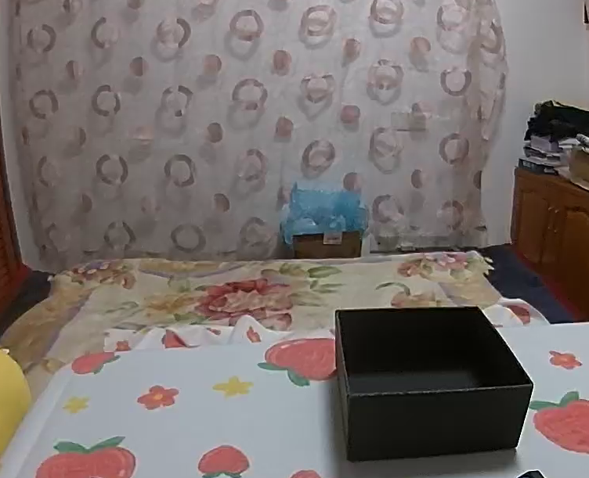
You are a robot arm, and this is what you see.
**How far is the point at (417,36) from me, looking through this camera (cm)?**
Around 205 centimetres

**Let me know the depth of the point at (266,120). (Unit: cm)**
Around 212 centimetres

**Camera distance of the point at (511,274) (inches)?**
Around 54 inches

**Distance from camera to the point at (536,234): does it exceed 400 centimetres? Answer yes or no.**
No

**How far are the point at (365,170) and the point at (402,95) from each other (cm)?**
Around 40 centimetres

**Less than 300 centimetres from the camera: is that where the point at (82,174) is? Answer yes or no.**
Yes

